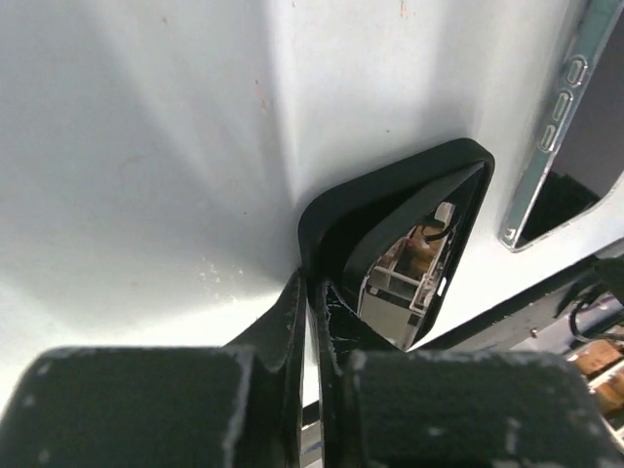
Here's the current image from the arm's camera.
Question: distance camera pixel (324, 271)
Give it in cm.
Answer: roughly 13.2 cm

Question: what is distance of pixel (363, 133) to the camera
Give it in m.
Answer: roughly 0.113 m

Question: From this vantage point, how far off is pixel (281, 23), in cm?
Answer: roughly 8.1 cm

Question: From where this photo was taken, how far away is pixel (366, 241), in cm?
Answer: roughly 12.9 cm

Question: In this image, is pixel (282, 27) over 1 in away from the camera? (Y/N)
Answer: Y

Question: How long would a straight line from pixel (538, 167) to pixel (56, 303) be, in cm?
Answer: roughly 18.5 cm

